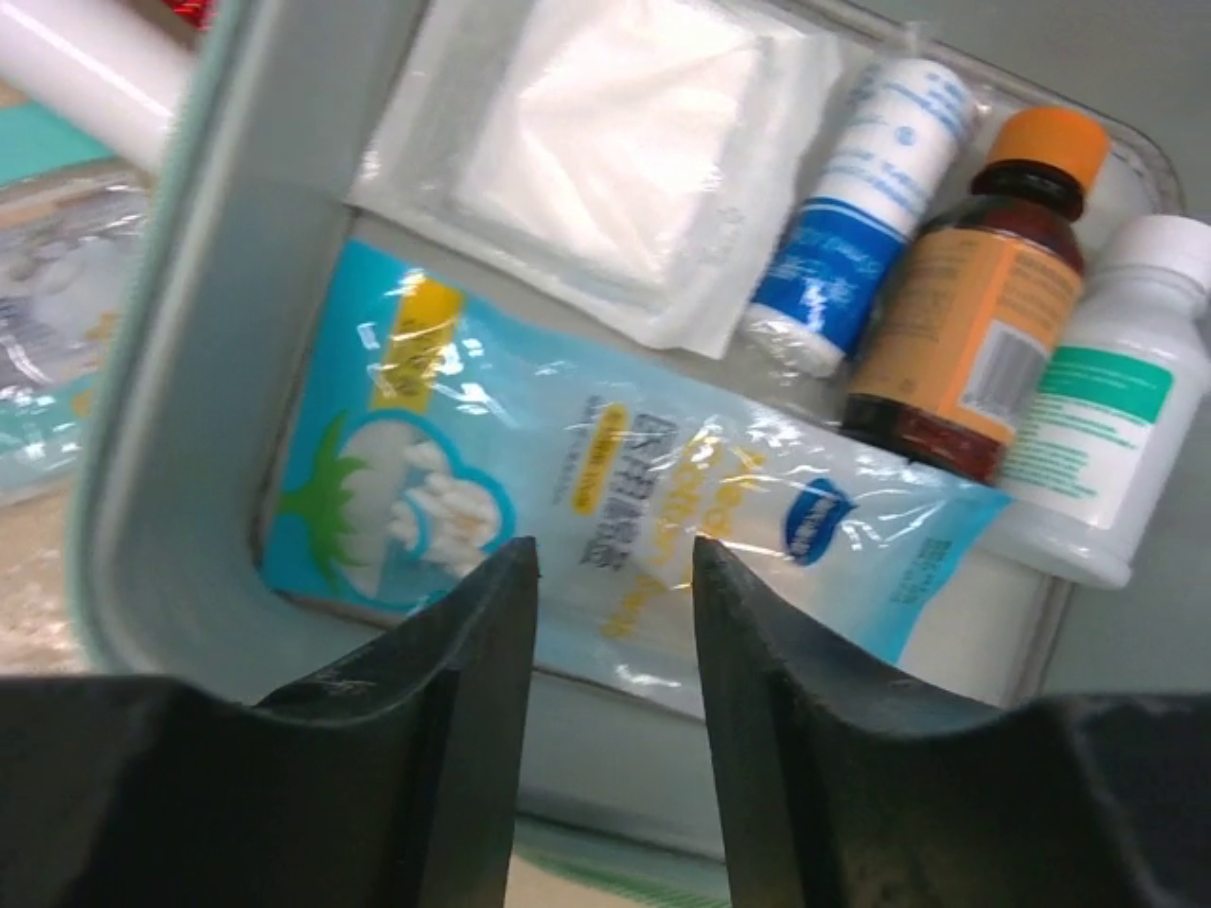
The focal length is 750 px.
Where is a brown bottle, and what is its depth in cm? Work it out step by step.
Position in the image: (943, 386)
Endpoints: (913, 458), (1066, 109)
Apparent size = sqrt((1066 - 913)**2 + (458 - 109)**2) = 381 px
Physical size ~ 10.2 cm
Depth = focal length * physical size / apparent size = 750 * 10.2 / 381 = 20.1 cm
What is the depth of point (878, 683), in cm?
7.6
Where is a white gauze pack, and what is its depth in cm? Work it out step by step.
Position in the image: (602, 150)
Endpoints: (416, 45), (788, 212)
Apparent size = sqrt((788 - 416)**2 + (212 - 45)**2) = 408 px
Physical size ~ 10.8 cm
Depth = focal length * physical size / apparent size = 750 * 10.8 / 408 = 19.9 cm
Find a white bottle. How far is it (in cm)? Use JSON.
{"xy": [1124, 383], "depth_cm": 19.1}
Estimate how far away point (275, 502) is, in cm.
19.6
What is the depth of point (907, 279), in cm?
19.6
